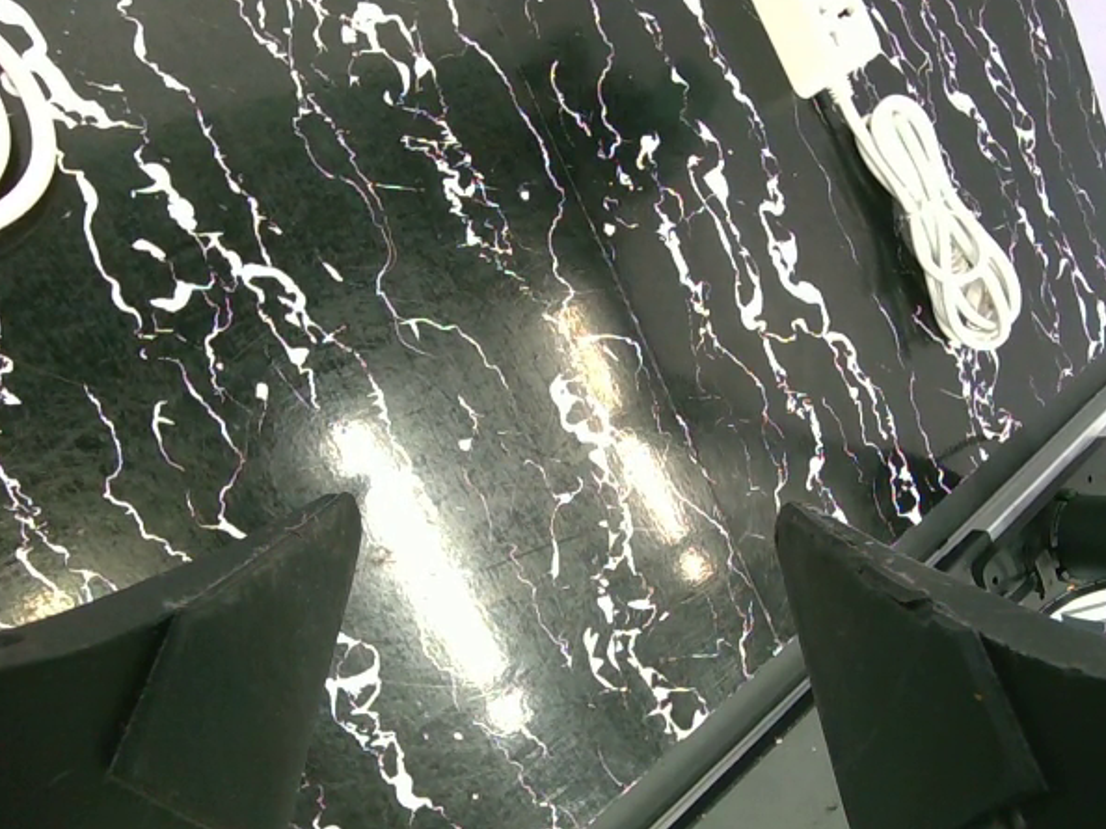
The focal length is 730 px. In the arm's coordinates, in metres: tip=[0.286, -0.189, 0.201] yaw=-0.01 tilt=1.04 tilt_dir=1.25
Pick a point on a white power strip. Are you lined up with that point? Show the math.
White power strip: at (812, 13)
Where the gripper would land if it went straight down: (370, 505)
Error right in the image ≈ 0.229 m
Error up in the image ≈ 0.282 m
Image right, in the arm's axes = (cos(yaw), sin(yaw)) = (cos(-0.01), sin(-0.01)) = (1.000, -0.010)
Image up, in the arm's axes = (-sin(yaw), cos(yaw)) = (0.010, 1.000)
Move = error right · image right + error up · image up = 0.229 · (1.000, -0.010) + 0.282 · (0.010, 1.000) = (0.232, 0.280) m
Goal = tip + move = (0.286, -0.189) + (0.232, 0.280) = (0.518, 0.091) m
Distance to move = √(0.232² + 0.280²) = 0.364 m
Lined up (within 0.02 m)? 0.364 ≥ 0.02, so no
